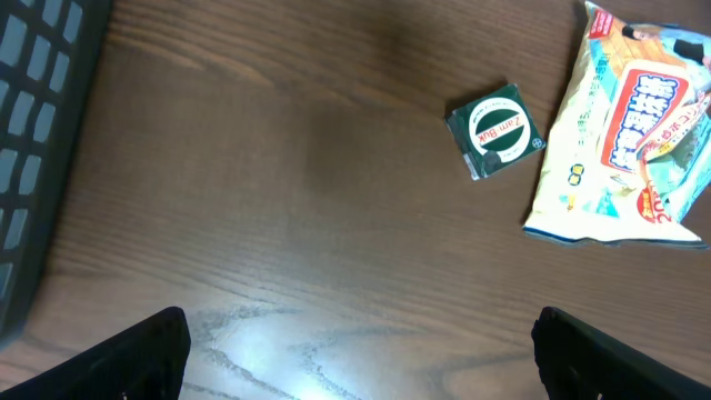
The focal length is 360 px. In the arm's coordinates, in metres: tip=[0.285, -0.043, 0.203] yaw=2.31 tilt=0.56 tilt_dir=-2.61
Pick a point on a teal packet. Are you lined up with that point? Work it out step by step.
Teal packet: at (492, 127)
Where the gripper would land: (323, 263)
Gap right in the image: about 0.139 m
Gap up in the image: about 0.117 m
Image right, in the arm's axes = (cos(yaw), sin(yaw)) = (cos(2.31), sin(2.31)) = (-0.674, 0.739)
Image up, in the arm's axes = (-sin(yaw), cos(yaw)) = (-0.739, -0.674)
Move = gap right * image right + gap up * image up = 0.139 * (-0.674, 0.739) + 0.117 * (-0.739, -0.674) = (-0.180, 0.024) m
Target = tip + move = (0.285, -0.043) + (-0.180, 0.024) = (0.105, -0.019) m
Length of the move = sqrt((-0.180)^2 + 0.024^2) = 0.182 m
Lined up (within 0.02 m)? 0.182 >= 0.02, so no
